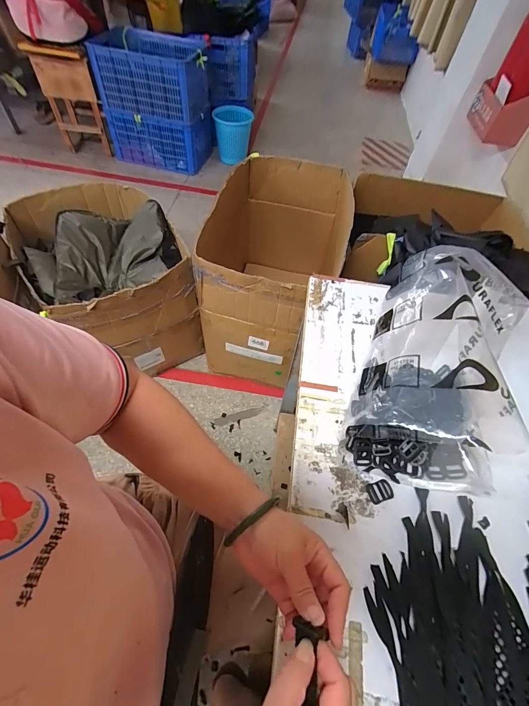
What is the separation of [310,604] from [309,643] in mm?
28

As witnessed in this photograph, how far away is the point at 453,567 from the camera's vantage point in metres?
0.393

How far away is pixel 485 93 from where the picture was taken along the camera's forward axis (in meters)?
1.434

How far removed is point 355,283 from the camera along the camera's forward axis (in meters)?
0.674

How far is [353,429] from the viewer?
0.415 metres

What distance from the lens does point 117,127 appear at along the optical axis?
1.918 meters

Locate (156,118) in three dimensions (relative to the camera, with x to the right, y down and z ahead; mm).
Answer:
(-627, -1360, 1884)

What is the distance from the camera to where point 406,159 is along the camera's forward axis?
2400 millimetres

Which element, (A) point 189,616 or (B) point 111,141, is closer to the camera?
(A) point 189,616

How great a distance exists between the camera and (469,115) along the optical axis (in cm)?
152.2

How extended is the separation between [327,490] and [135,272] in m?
0.885

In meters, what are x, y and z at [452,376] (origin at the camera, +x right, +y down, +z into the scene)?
(0.215, 0.027, 0.372)

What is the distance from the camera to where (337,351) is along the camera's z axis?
22.59 inches

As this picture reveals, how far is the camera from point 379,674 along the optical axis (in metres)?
0.340

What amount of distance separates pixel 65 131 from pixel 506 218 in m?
2.437

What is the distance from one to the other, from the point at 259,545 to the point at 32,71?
2659 mm

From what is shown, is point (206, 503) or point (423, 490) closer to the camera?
point (206, 503)

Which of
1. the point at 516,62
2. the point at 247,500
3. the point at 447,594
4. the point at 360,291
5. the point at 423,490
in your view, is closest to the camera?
the point at 247,500

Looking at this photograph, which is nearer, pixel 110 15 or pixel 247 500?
pixel 247 500

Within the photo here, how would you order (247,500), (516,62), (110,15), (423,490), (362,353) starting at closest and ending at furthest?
(247,500) → (423,490) → (362,353) → (516,62) → (110,15)

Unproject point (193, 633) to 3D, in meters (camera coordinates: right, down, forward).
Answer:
(-0.087, 0.342, 0.396)

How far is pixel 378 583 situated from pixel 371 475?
0.408ft

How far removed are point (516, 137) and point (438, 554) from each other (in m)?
1.726
